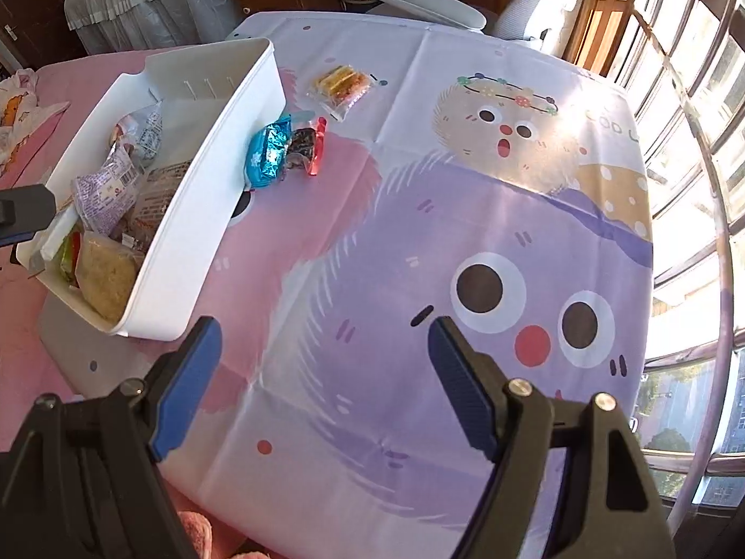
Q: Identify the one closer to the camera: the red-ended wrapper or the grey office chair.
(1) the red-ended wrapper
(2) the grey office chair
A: 1
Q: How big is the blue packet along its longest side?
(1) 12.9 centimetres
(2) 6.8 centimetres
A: 2
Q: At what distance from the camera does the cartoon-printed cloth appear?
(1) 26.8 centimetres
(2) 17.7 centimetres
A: 1
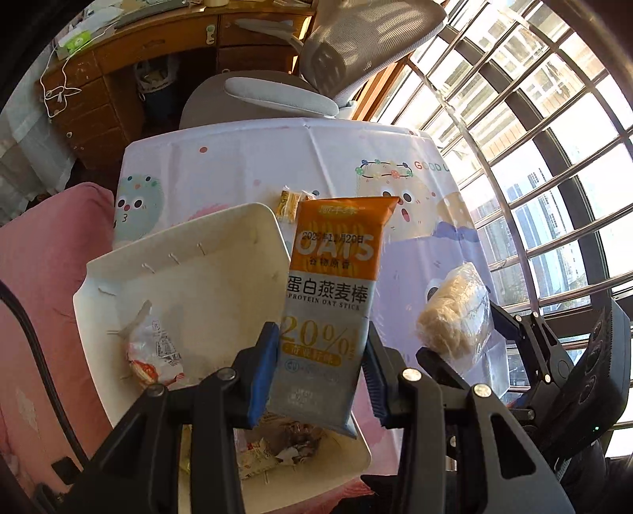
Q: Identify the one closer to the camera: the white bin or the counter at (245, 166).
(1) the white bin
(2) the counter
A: 1
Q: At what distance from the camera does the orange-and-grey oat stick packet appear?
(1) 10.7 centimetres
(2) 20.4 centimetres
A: 1
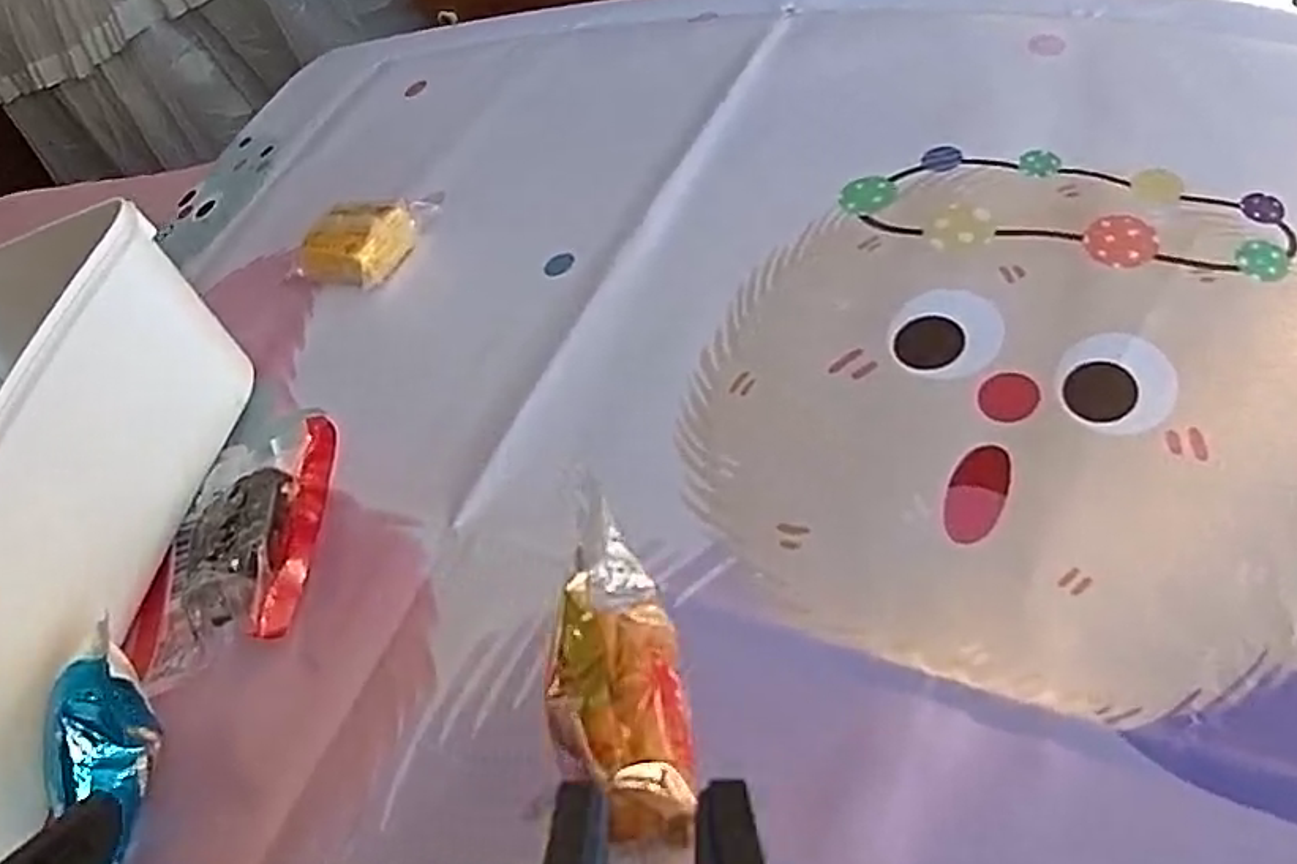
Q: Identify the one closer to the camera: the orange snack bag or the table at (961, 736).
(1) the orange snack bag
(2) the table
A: 1
